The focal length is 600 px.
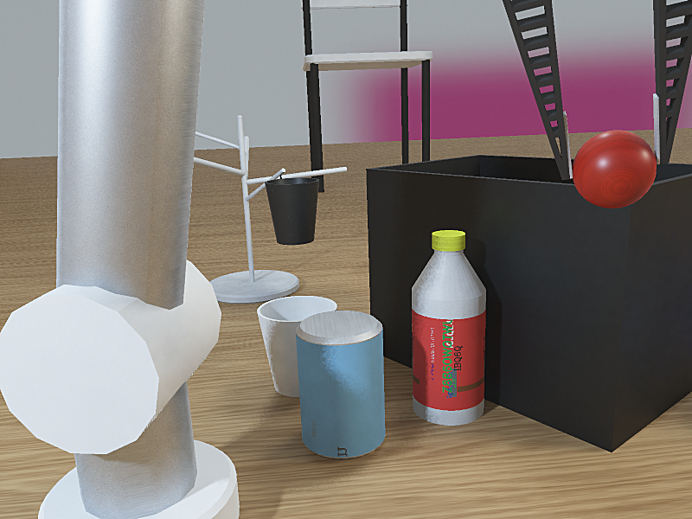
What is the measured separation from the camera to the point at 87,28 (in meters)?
0.31

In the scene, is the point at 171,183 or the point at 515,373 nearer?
the point at 171,183

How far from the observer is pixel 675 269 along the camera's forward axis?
20.58 inches

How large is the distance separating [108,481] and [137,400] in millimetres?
77

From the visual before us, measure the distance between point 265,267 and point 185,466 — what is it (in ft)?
2.42

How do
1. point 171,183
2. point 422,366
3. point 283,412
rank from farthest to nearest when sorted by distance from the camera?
point 283,412 → point 422,366 → point 171,183

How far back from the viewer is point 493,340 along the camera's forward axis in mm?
578

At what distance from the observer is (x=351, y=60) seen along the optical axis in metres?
2.00

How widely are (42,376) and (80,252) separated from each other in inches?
2.99

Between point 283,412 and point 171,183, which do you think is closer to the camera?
point 171,183

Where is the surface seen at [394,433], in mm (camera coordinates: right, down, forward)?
(44, 158, 544)

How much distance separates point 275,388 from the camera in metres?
0.64

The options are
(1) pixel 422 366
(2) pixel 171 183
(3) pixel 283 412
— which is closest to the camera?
(2) pixel 171 183

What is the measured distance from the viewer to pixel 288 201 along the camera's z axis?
0.82m

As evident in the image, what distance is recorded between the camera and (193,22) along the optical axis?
0.34 m

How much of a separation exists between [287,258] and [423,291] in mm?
687

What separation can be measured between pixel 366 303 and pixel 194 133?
0.58m

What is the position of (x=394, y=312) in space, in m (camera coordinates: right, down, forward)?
(0.054, 0.060, 0.683)

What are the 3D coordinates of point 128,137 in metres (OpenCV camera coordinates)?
(-0.118, -0.067, 0.327)

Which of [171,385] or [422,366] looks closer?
[171,385]

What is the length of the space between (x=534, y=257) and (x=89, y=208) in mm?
362

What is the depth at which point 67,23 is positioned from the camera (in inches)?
12.49

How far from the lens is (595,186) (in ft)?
1.05
